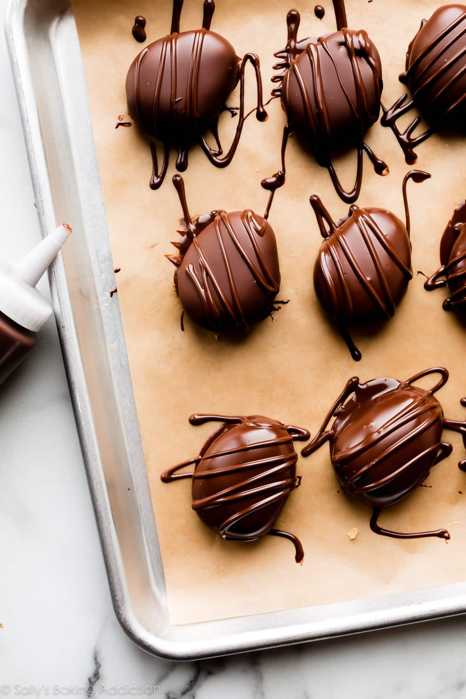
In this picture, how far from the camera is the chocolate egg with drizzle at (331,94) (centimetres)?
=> about 37.0 centimetres
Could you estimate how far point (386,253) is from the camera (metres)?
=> about 0.366 metres
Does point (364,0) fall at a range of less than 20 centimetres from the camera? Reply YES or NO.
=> NO
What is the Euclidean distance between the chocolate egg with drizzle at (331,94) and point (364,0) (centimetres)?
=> about 5.5 centimetres
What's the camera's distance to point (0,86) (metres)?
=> about 0.375 metres
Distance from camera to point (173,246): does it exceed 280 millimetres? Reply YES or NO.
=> YES
